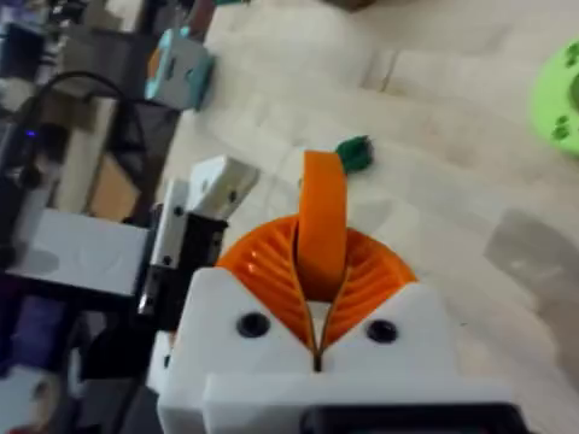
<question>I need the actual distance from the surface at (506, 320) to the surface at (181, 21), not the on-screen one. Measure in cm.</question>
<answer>Approx. 99.1cm</answer>
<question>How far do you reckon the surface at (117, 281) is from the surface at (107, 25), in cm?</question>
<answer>Approx. 235.5cm</answer>
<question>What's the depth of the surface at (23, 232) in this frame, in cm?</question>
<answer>Approx. 33.8cm</answer>
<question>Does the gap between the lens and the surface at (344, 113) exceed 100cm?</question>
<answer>No</answer>
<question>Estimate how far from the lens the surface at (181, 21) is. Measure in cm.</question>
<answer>Approx. 103.6cm</answer>
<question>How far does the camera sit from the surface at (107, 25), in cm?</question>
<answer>Approx. 230.4cm</answer>
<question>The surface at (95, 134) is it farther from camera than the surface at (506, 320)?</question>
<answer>Yes</answer>
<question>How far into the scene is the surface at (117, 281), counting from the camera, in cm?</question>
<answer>Approx. 35.1cm</answer>
